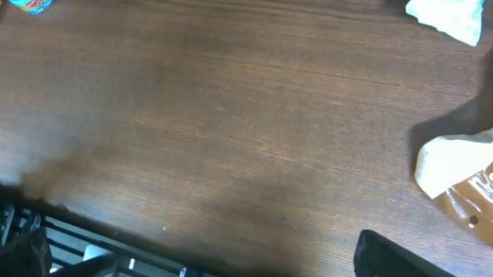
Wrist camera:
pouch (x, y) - (x=471, y=176)
